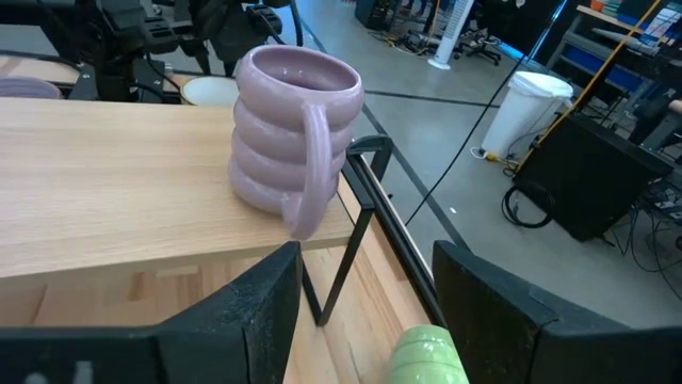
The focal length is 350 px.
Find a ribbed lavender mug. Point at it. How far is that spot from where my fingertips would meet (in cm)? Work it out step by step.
Where the fingertips would meet: pixel (372, 251), depth ≈ 10.9 cm
Ribbed lavender mug: pixel (286, 137), depth ≈ 21.4 cm
Ahead = object depth - fingertip depth = 21.4 - 10.9 = 10.5 cm
Right of the fingertips ≈ -4.3 cm
Down from the fingertips ≈ -5.3 cm
Total distance = √(ahead² + right² + down²) = √(10.5² + (-4.3)² + (-5.3)²) = 12.5 cm
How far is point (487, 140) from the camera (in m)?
2.724
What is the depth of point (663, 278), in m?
2.184
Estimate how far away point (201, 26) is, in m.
0.416
